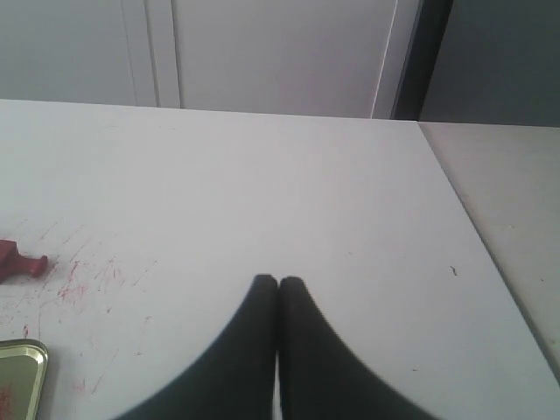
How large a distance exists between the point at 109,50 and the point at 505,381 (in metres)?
0.956

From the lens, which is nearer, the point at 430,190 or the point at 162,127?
the point at 430,190

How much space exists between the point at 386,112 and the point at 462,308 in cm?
67.8

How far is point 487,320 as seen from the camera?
16.72 inches

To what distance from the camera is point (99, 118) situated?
0.706 m

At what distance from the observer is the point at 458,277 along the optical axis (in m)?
0.466

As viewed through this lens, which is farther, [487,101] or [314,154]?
[487,101]

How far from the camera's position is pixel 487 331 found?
415 millimetres

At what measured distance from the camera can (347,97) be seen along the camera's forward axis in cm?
101.6

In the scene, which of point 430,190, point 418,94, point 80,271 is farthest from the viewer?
point 418,94

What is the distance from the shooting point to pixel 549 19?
2.487ft

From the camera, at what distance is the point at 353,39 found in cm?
93.7

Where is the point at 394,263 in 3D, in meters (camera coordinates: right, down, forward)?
(0.127, 0.079, 0.478)

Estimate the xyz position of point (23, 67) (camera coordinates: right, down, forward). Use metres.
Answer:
(-0.594, -0.289, 1.008)

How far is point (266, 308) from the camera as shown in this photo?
97 millimetres

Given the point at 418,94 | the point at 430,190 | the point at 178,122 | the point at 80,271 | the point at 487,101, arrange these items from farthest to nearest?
the point at 418,94 > the point at 487,101 > the point at 178,122 > the point at 430,190 > the point at 80,271

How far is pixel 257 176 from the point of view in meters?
0.598

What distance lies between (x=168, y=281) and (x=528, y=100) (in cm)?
75.7

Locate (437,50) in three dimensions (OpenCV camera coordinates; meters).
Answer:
(0.335, -0.303, 0.926)

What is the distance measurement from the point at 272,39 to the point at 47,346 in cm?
75.6

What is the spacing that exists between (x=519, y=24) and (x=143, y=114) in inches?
27.25

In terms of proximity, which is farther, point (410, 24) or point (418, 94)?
point (418, 94)

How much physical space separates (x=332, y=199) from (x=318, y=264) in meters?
0.119
